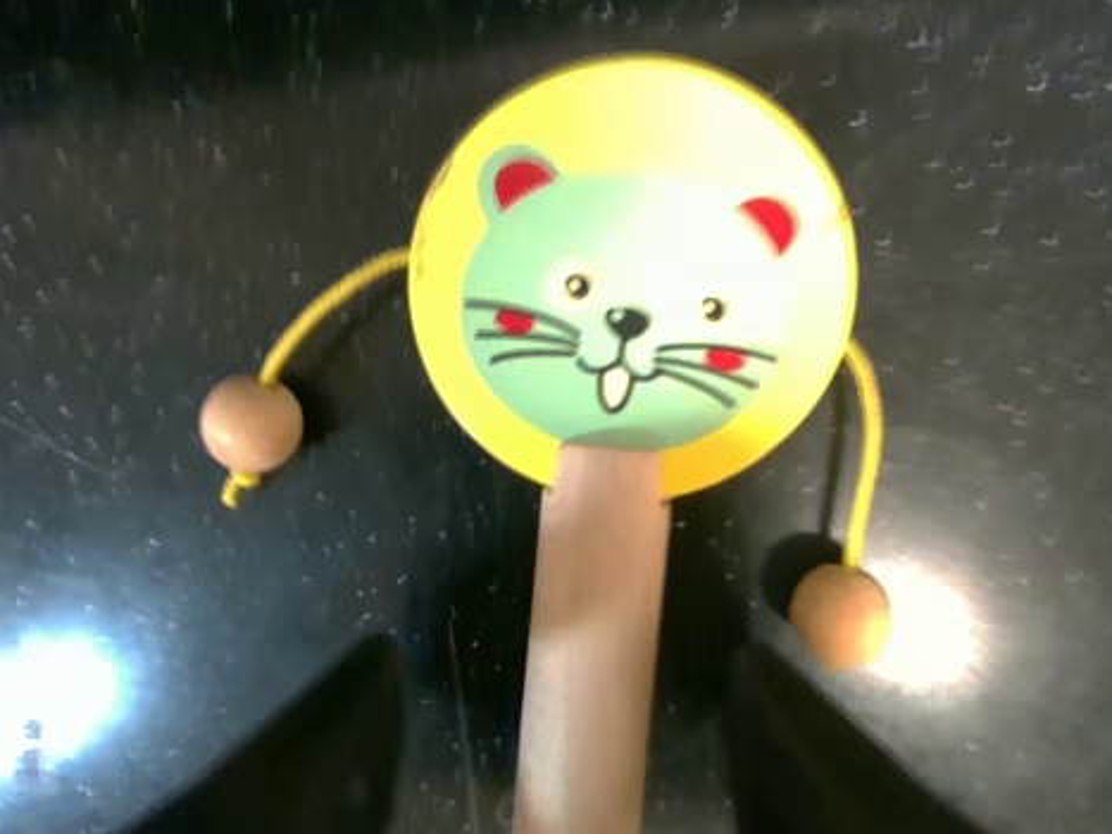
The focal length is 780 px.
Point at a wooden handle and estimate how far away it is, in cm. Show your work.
Location: (601, 668)
Opposite edges: (530, 637), (656, 648)
Span in the image = √((656 - 530)² + (648 - 637)²) = 126 px
Actual span ≈ 1.3 cm
Depth = focal length · actual span / span in the image = 780 · 1.3 / 126 = 8.0 cm
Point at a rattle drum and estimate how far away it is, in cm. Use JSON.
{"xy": [629, 310], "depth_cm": 7.8}
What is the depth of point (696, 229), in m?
0.077
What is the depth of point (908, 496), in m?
0.098
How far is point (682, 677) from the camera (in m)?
0.097
